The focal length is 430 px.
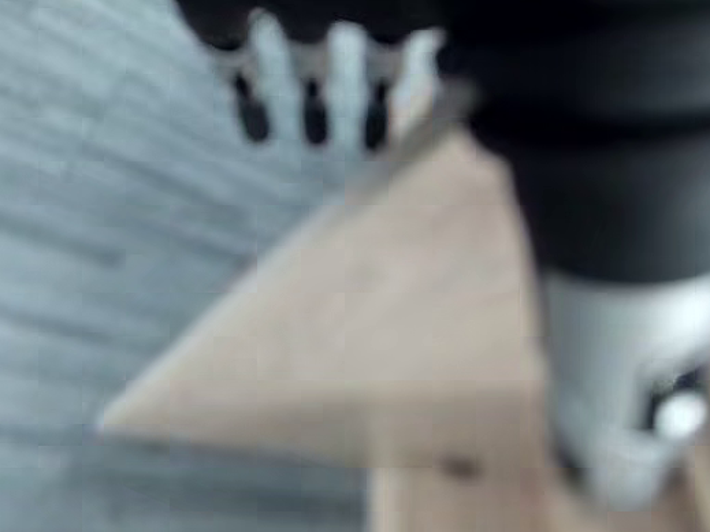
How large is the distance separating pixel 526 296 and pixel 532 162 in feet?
0.44

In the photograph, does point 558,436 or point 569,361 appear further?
point 558,436

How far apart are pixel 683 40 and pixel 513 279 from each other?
14.0 cm

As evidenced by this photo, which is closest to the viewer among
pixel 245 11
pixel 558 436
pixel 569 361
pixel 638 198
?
pixel 638 198

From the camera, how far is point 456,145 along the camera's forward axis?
127 millimetres

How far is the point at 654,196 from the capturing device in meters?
0.06

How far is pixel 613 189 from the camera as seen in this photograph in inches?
2.54

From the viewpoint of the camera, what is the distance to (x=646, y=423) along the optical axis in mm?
125

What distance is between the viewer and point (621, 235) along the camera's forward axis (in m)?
0.07

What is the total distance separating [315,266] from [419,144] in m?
0.07

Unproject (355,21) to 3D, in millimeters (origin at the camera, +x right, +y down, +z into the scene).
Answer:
(0, -46, 84)

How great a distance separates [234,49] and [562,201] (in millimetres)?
99

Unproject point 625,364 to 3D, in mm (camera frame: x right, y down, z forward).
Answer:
(68, 25, 107)

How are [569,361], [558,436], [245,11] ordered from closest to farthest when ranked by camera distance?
[245,11] → [569,361] → [558,436]

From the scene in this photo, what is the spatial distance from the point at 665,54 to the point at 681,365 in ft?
0.28

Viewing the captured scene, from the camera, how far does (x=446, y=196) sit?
0.15 m

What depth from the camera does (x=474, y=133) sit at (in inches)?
2.94

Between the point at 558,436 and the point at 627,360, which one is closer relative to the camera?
the point at 627,360

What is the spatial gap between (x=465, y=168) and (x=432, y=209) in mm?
21

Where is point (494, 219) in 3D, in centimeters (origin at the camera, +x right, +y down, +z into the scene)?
(5.0, -1.6, 15.4)

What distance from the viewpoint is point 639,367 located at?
10.7 centimetres

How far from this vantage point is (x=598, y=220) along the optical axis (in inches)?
2.71

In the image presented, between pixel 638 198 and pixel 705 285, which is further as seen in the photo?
pixel 705 285
